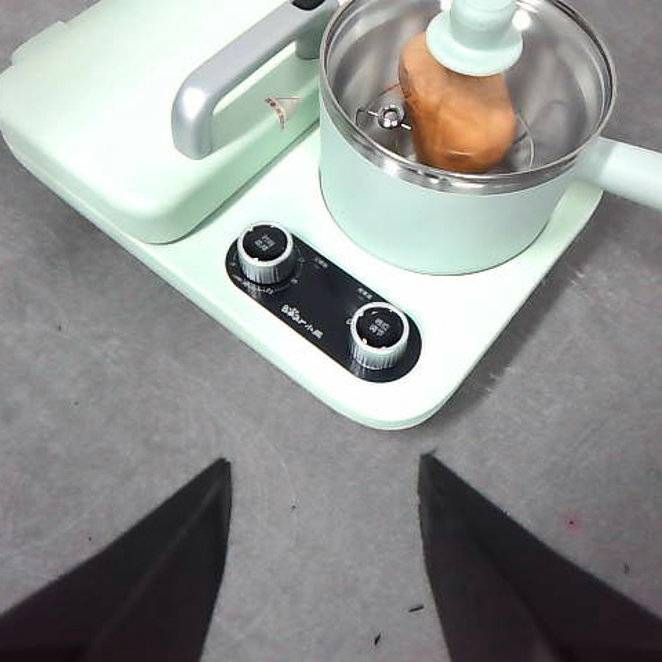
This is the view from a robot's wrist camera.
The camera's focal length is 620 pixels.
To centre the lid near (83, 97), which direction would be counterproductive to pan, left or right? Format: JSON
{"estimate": "right"}

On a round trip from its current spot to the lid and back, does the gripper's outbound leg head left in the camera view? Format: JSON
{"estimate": "yes"}

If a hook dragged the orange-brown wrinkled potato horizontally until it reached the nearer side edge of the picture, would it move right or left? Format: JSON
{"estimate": "right"}

